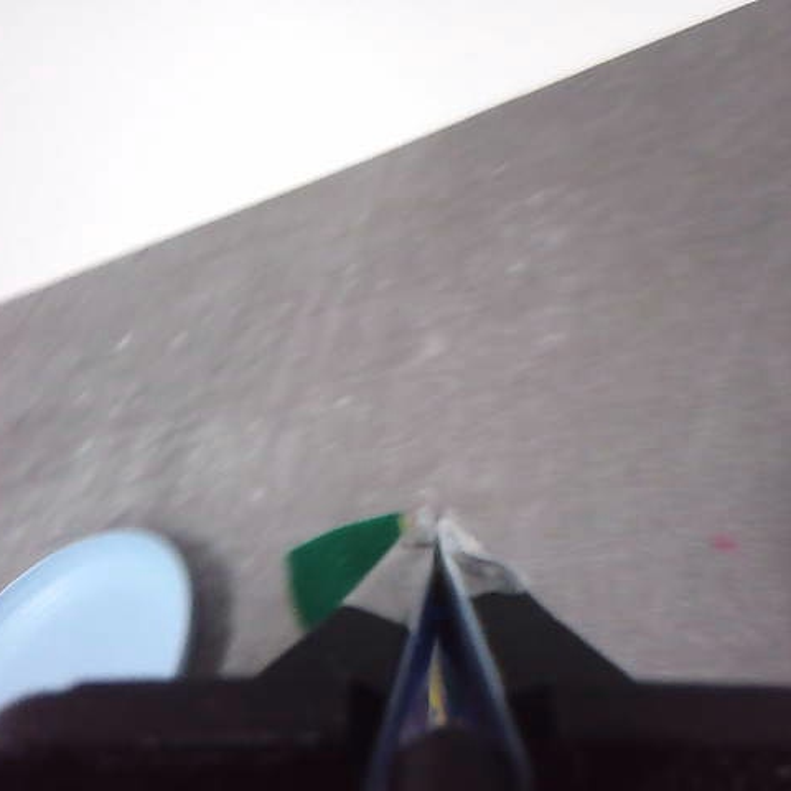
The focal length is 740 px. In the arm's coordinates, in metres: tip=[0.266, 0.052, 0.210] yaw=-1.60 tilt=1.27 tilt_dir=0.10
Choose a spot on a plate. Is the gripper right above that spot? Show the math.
Plate: pixel (55, 627)
Spot straight below the gripper: below the picture
Offset right in the picture ≈ -0.341 m
Offset up in the picture ≈ 0.184 m
Picture right, in the arm's axes = (cos(yaw), sin(yaw)) = (cos(-1.60), sin(-1.60)) = (-0.029, -1.000)
Picture up, in the arm's axes = (-sin(yaw), cos(yaw)) = (1.000, -0.029)
Move = offset right × picture right + offset up × picture up = -0.341 × (-0.029, -1.000) + 0.184 × (1.000, -0.029) = (0.194, 0.336) m
Goal = tip + move = (0.266, 0.052) + (0.194, 0.336) = (0.460, 0.388) m
Length of the move = √(0.194² + 0.336²) = 0.388 m
Lined up (within 0.02 m)? 0.388 ≥ 0.02, so no
